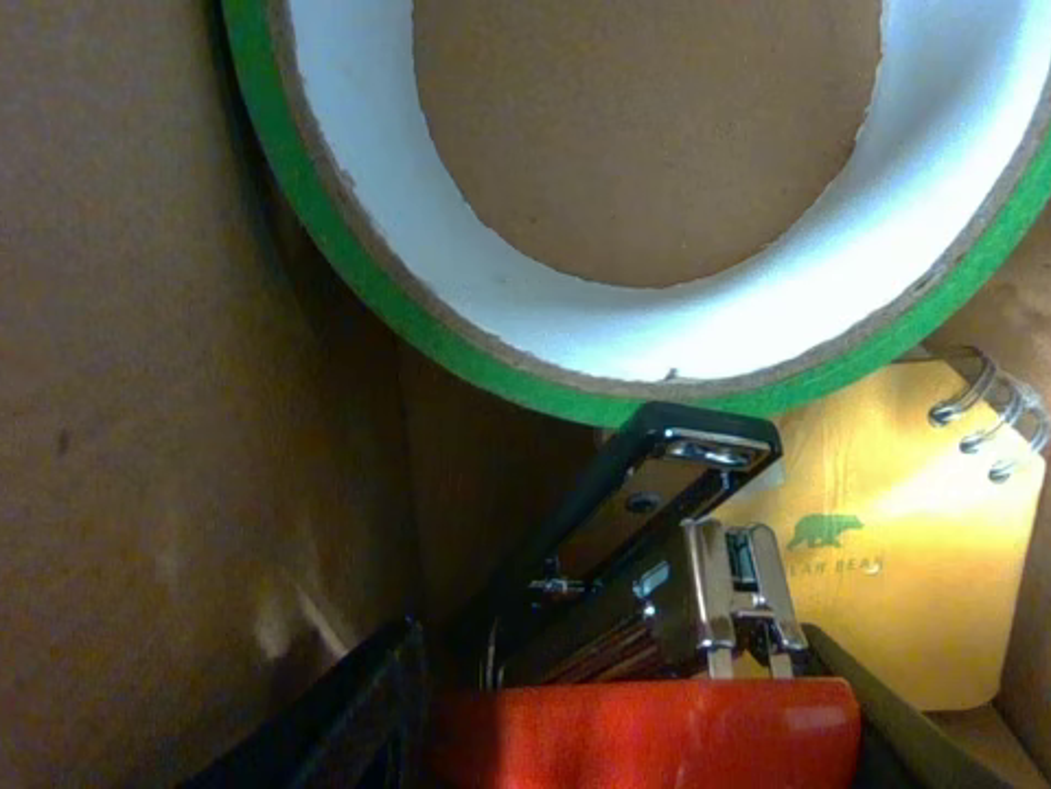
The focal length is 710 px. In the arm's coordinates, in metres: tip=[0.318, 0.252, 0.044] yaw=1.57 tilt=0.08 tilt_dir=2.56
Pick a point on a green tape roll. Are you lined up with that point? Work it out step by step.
Green tape roll: at (826, 369)
Where the gripper would land: (602, 644)
Gap right in the picture ~ 0.026 m
Gap up in the picture ~ 0.039 m
Picture right, in the arm's axes = (cos(yaw), sin(yaw)) = (cos(1.57), sin(1.57)) = (0.001, 1.000)
Picture up, in the arm's axes = (-sin(yaw), cos(yaw)) = (-1.000, 0.001)
Move = gap right * picture right + gap up * picture up = 0.026 * (0.001, 1.000) + 0.039 * (-1.000, 0.001) = (-0.039, 0.026) m
Target = tip + move = (0.318, 0.252) + (-0.039, 0.026) = (0.279, 0.278) m
Length of the move = sqrt((-0.039)**2 + 0.026**2) = 0.047 m
Lined up (within 0.02 m)? 0.047 >= 0.02, so no
